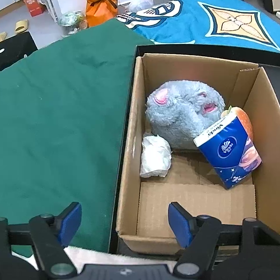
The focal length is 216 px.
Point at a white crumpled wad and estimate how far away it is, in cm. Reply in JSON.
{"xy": [155, 156], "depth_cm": 22.4}
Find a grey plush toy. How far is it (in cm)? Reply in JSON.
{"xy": [181, 112], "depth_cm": 20.4}
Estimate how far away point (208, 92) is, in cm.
21.3
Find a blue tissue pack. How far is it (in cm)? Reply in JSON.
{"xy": [229, 152], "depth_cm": 19.8}
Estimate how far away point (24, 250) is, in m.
0.24
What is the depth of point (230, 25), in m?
0.40
